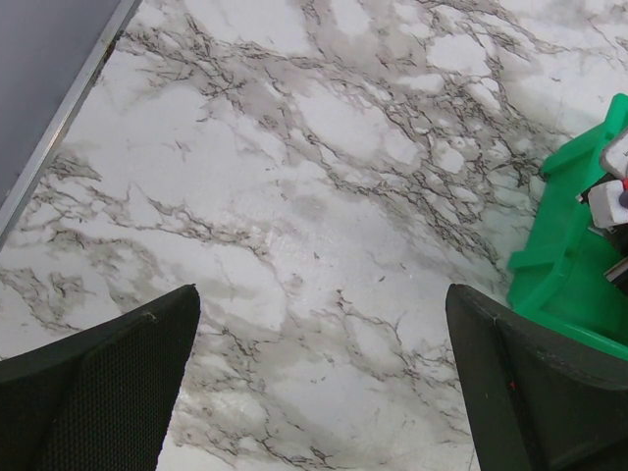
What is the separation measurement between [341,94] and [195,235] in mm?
167

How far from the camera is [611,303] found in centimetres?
33.8

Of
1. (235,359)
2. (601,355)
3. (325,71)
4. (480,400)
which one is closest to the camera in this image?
(601,355)

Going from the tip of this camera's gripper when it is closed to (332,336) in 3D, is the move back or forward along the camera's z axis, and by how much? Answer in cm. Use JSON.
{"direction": "forward", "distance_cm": 18.0}

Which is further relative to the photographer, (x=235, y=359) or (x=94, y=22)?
(x=94, y=22)

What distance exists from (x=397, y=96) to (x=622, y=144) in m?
0.21

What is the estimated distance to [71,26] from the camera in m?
0.35

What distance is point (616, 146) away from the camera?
17.8 centimetres

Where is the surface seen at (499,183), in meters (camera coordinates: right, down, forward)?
(0.159, -0.044, 0.353)

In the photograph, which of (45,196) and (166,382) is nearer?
(166,382)

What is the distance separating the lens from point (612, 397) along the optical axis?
0.06 meters

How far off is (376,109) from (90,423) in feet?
1.06

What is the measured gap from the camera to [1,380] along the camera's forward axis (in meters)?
0.07

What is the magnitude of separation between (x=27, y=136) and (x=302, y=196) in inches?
8.69

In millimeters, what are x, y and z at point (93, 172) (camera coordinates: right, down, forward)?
(-170, -49, 342)

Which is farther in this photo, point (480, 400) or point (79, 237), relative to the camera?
point (79, 237)

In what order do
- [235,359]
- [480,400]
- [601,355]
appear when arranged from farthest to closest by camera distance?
[235,359]
[480,400]
[601,355]

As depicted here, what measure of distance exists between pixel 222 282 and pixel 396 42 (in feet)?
0.83

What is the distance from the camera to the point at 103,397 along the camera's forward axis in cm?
9.1

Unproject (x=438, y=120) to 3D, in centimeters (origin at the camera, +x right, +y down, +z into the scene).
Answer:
(10.7, -9.9, 35.9)

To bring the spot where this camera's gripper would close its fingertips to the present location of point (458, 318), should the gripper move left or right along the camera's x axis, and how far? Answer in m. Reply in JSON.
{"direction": "right", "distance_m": 0.043}

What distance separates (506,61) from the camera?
370 millimetres

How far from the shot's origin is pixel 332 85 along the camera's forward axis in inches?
14.18

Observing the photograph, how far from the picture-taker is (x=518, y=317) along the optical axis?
0.11 m

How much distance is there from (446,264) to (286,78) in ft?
0.67

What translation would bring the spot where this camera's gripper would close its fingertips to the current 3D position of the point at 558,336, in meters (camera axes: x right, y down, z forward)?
(0.052, 0.002, -0.057)

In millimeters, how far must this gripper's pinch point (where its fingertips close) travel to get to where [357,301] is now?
190
